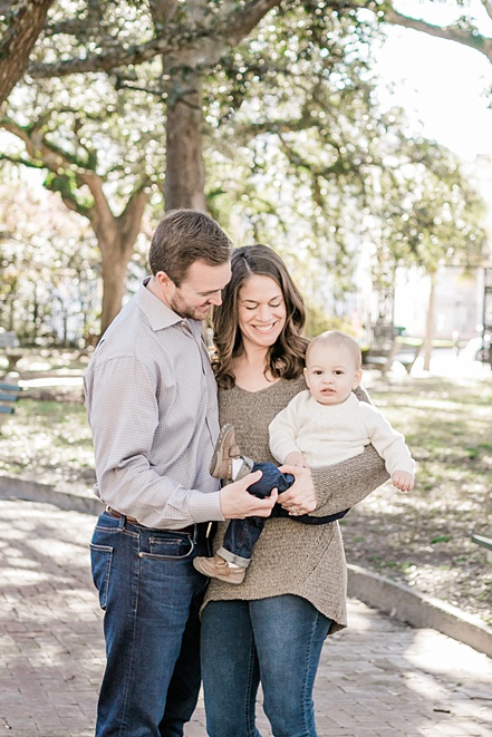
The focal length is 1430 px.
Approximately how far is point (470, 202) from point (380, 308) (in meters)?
12.2

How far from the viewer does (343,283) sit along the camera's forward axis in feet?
88.3

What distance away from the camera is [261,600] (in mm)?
3928

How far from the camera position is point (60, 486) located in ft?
41.9

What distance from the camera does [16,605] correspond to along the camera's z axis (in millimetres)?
8292

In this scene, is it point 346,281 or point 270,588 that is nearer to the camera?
point 270,588

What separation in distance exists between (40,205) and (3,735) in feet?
104

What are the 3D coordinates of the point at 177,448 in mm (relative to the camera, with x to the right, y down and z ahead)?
(-186, 219, 3909)

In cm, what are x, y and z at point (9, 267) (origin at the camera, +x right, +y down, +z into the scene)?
(-587, -252, 3546)

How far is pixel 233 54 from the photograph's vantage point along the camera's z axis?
14.9 m

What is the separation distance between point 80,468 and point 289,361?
9.97 meters

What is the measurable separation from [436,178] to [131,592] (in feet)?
66.8

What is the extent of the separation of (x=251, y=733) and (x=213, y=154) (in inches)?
882

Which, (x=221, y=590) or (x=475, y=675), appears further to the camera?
(x=475, y=675)

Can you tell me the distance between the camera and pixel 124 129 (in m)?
23.2

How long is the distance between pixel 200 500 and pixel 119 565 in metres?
0.34

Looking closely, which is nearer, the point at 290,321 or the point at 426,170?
the point at 290,321

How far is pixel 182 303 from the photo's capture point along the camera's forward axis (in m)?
3.95

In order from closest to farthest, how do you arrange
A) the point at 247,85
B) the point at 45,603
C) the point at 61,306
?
the point at 45,603, the point at 247,85, the point at 61,306

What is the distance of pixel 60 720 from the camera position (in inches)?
241

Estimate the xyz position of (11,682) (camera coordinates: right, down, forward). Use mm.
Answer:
(-1084, 1456, 6661)

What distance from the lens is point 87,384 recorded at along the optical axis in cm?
395

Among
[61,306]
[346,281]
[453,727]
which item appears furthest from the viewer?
[61,306]
